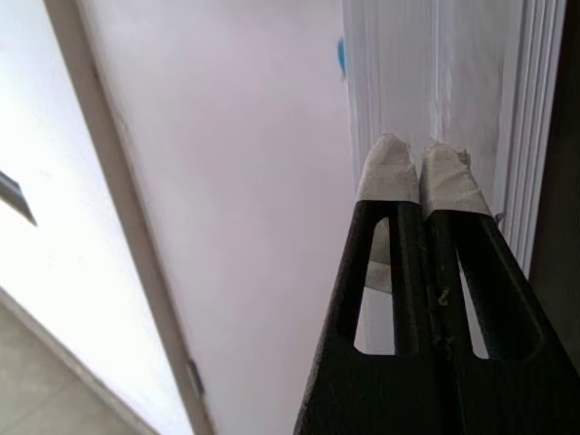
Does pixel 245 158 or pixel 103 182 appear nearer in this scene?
pixel 245 158

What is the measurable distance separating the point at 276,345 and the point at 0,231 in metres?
1.05

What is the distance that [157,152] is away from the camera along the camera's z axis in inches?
33.69

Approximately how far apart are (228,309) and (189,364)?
0.32 m

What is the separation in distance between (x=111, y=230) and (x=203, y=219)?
255 millimetres

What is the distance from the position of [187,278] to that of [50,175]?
1.043 ft

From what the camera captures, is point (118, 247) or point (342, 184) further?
point (118, 247)

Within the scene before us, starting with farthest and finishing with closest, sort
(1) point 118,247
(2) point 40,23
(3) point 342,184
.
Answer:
1. (1) point 118,247
2. (2) point 40,23
3. (3) point 342,184

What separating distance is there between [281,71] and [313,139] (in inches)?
2.73

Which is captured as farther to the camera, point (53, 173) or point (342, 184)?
point (53, 173)

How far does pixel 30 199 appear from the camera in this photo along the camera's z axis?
128.5 centimetres

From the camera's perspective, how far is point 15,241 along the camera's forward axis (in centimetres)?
159.5

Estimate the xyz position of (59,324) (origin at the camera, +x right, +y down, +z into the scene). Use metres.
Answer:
(-0.591, 0.275, 1.743)

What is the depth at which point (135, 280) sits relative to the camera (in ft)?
3.61

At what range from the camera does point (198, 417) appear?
1.33 m

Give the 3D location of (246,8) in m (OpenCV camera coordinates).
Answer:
(-0.038, -0.188, 0.568)

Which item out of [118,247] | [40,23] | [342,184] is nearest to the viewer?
[342,184]

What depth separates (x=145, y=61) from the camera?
0.75 meters

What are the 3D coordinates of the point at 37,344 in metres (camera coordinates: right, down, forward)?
(-0.735, 0.371, 1.983)

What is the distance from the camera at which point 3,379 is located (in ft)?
6.23

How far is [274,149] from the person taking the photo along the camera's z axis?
653mm

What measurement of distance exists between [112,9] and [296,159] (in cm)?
29.9

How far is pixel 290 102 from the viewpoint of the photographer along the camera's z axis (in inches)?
23.30
